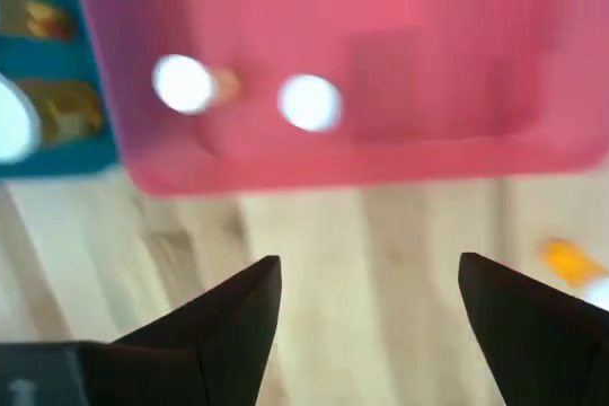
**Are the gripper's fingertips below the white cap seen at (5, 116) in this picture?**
Yes.

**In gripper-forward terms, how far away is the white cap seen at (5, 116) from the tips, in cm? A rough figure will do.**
It's 9 cm.

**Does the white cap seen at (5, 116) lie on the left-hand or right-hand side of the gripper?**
Left!

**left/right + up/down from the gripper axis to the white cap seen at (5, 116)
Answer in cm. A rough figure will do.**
Move the gripper 17 cm to the left and 4 cm up.

